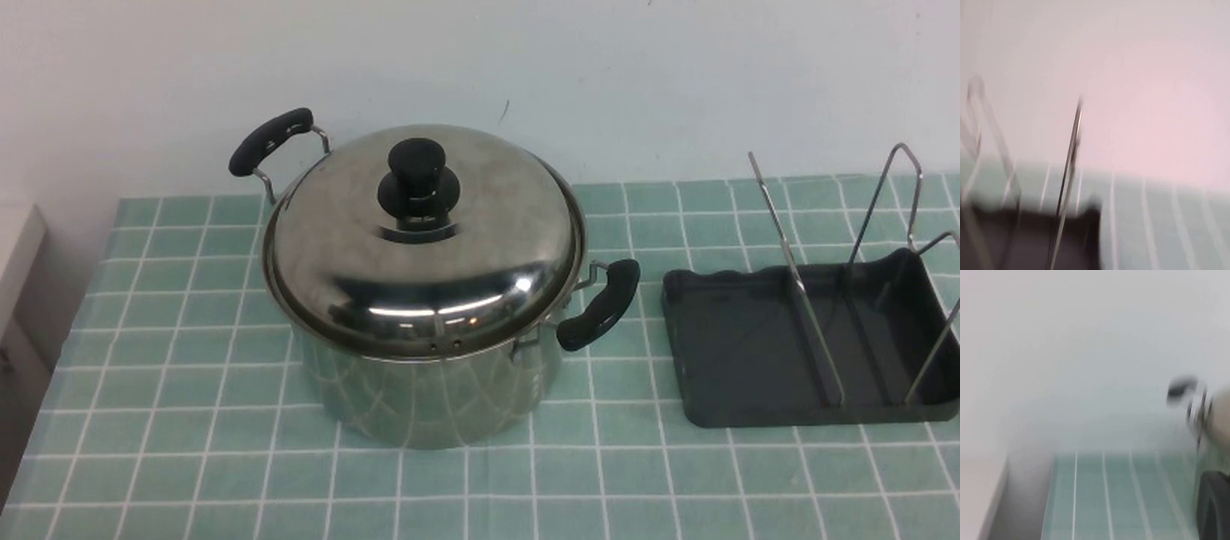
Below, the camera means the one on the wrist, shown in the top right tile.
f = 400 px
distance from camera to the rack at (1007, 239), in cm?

Approximately 44.5 centimetres

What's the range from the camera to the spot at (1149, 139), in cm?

Approximately 58.0 centimetres

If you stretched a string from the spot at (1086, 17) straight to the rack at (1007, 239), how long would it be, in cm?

Approximately 28.8 centimetres

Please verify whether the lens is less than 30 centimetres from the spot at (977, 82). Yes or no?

No

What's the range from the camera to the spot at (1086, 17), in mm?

Approximately 512 millimetres

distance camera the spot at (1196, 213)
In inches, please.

Approximately 22.2 inches

